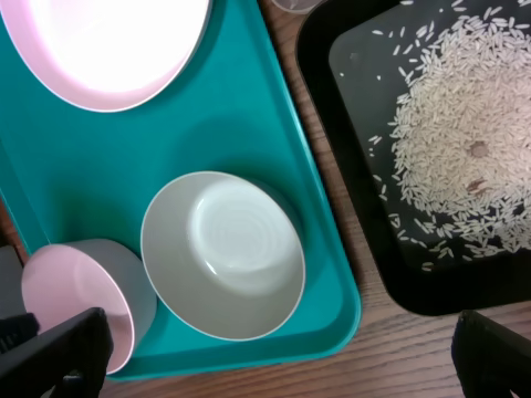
(1) In the approach direction, what's the distance between the fingertips and the white plate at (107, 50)? Roughly is fine.
Solution: roughly 9 inches
(2) Across and up/down, how far is the white plate from where the TCP is pointing? Roughly is fine.
Solution: 5 inches left, then 2 inches up
(3) What left-right shift would put the TCP in line with the whitish-green bowl at (222, 254)? Roughly is fine.
Solution: 2 inches left
(4) Sideways, where's the pinkish bowl at (74, 301) compared to the fingertips? Roughly is fine.
Solution: 8 inches left
(5) What about the teal tray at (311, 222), within 5 inches of the jaw tips?
Solution: no
(6) Estimate the distance between the camera and the whitish-green bowl at (222, 254). Roughly is fine.
Solution: roughly 11 inches
